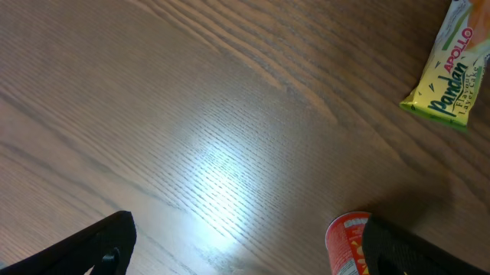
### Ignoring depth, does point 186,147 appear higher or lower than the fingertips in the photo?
Point 186,147 is higher in the photo.

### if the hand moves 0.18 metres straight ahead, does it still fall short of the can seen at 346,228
no

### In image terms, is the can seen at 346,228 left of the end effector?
no

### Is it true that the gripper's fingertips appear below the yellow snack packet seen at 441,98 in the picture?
Yes.

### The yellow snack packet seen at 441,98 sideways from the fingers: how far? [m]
Approximately 0.161 metres to the right.

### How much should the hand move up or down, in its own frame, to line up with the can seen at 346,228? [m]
Move the gripper 0.111 metres down.

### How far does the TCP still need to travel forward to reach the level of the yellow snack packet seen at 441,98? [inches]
I'd say 5.0 inches.

